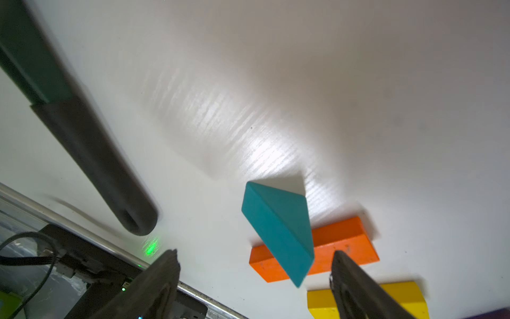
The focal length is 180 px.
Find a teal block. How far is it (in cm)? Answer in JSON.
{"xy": [275, 209], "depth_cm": 10.4}
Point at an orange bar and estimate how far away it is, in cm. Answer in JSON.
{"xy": [344, 236], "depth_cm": 11.4}
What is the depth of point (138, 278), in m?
0.073
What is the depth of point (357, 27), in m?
0.072
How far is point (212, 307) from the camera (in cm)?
22.3
